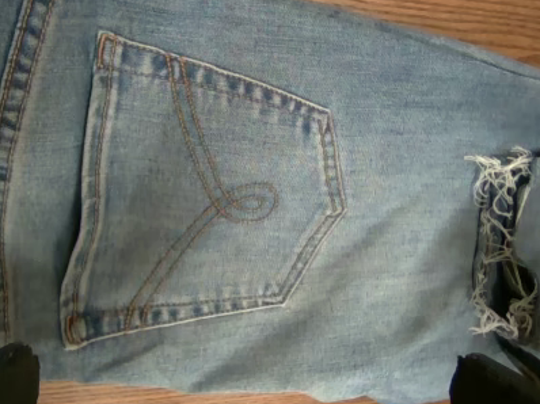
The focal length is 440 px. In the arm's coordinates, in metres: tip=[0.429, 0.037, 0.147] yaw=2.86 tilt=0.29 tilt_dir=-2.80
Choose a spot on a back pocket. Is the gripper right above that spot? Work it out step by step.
Back pocket: at (200, 199)
Where the gripper would land: (181, 205)
Offset right in the picture ≈ 0.010 m
Offset up in the picture ≈ 0.002 m
Picture right, in the arm's axes = (cos(yaw), sin(yaw)) = (cos(2.86), sin(2.86)) = (-0.961, 0.278)
Picture up, in the arm's axes = (-sin(yaw), cos(yaw)) = (-0.278, -0.961)
Move = offset right × picture right + offset up × picture up = 0.010 × (-0.961, 0.278) + 0.002 × (-0.278, -0.961) = (-0.010, 0.001) m
New position = tip + move = (0.429, 0.037) + (-0.010, 0.001) = (0.419, 0.038) m
Distance to move = √((-0.010)² + 0.001²) = 0.010 m
Lined up (within 0.02 m)? 0.010 < 0.02, so yes
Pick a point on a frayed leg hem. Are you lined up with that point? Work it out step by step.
Frayed leg hem: at (498, 246)
Where the gripper would land: (181, 205)
Offset right in the picture ≈ 0.210 m
Offset up in the picture ≈ -0.042 m
Picture right, in the arm's axes = (cos(yaw), sin(yaw)) = (cos(2.86), sin(2.86)) = (-0.961, 0.278)
Picture up, in the arm's axes = (-sin(yaw), cos(yaw)) = (-0.278, -0.961)
Move = offset right × picture right + offset up × picture up = 0.210 × (-0.961, 0.278) + (-0.042) × (-0.278, -0.961) = (-0.190, 0.099) m
New position = tip + move = (0.429, 0.037) + (-0.190, 0.099) = (0.239, 0.136) m
Distance to move = √((-0.190)² + 0.099²) = 0.214 m
Lined up (within 0.02 m)? 0.214 ≥ 0.02, so no
